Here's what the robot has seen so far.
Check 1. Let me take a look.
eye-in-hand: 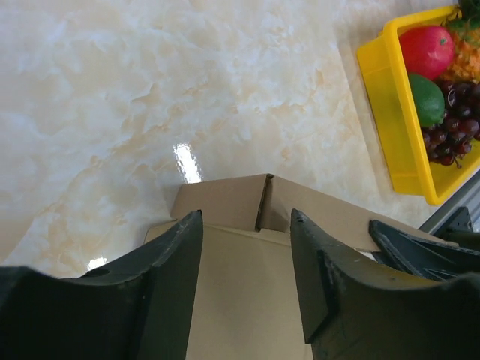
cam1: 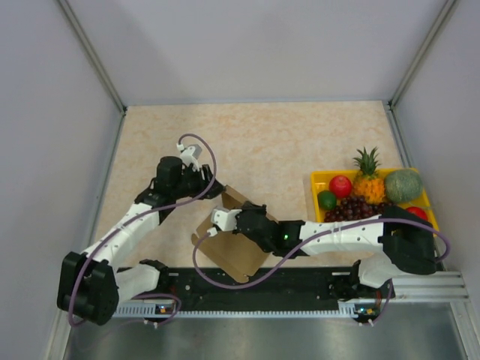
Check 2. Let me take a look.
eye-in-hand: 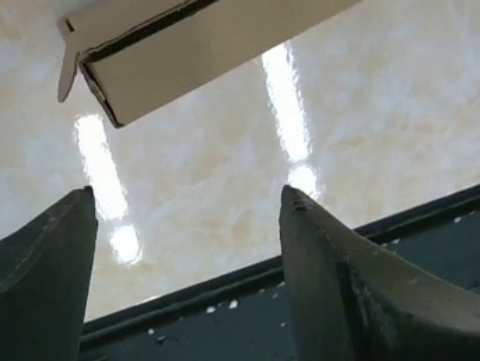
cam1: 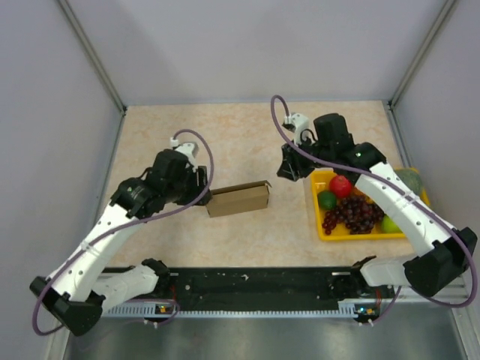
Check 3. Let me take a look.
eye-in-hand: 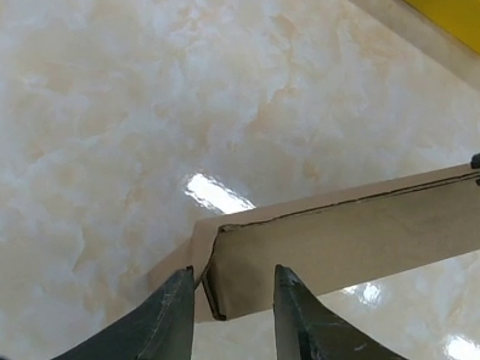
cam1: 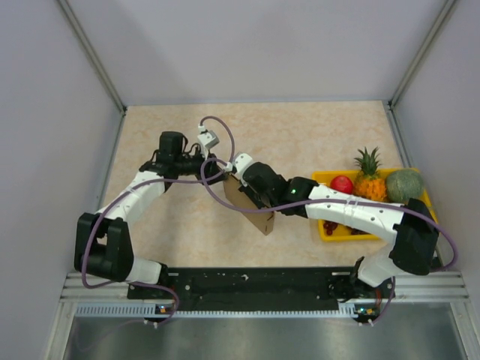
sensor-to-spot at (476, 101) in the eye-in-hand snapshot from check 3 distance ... 400 millimetres.
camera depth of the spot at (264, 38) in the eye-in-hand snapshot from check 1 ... 318 millimetres.
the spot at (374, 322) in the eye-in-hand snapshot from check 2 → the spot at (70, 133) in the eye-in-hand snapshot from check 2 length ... 287 millimetres.
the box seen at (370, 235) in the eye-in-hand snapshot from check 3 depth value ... 177 millimetres.
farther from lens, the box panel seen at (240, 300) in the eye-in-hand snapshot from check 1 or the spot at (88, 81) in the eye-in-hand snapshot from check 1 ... The box panel seen at (240, 300) in the eye-in-hand snapshot from check 1.
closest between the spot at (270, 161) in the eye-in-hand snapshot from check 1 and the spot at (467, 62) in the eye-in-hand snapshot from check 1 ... The spot at (270, 161) in the eye-in-hand snapshot from check 1.
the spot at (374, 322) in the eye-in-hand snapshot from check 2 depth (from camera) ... 78 millimetres.
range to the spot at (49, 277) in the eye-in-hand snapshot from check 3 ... 265 millimetres.
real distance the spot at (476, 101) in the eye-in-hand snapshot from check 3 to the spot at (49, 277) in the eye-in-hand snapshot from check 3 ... 354 millimetres.
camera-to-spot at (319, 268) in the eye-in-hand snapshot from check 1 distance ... 86 millimetres.
